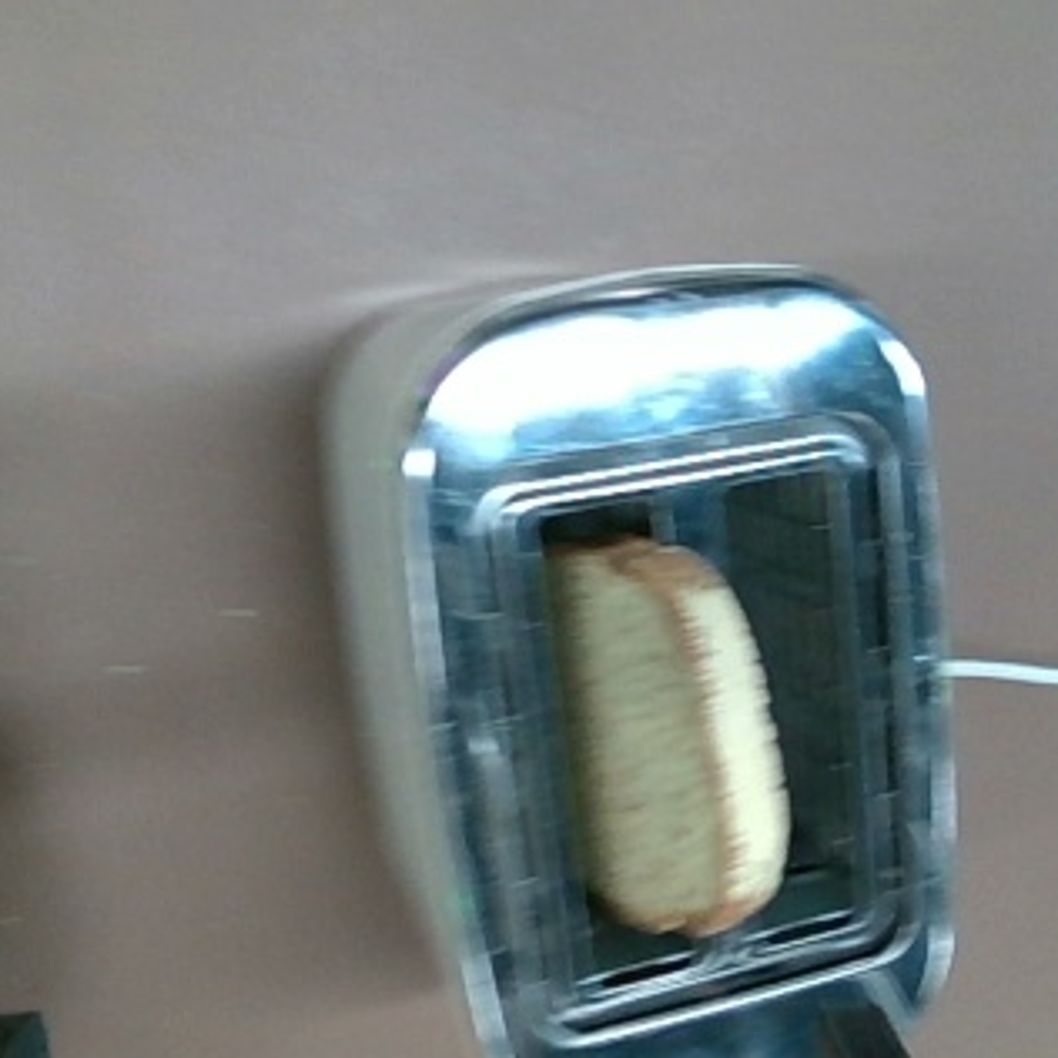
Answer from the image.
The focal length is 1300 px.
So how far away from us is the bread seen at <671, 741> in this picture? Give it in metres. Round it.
Approx. 0.33 metres

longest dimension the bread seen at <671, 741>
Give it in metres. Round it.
Approx. 0.10 metres

